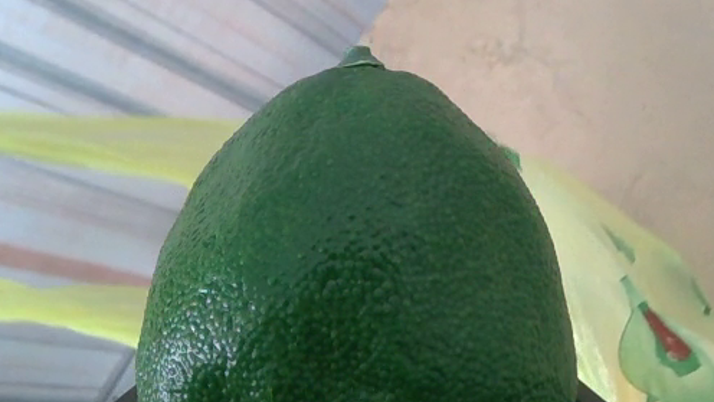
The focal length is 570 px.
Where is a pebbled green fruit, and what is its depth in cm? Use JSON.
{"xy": [360, 320], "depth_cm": 6.1}
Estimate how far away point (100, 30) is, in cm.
58.6
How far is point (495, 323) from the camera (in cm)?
6.5
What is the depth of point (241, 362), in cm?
6.1
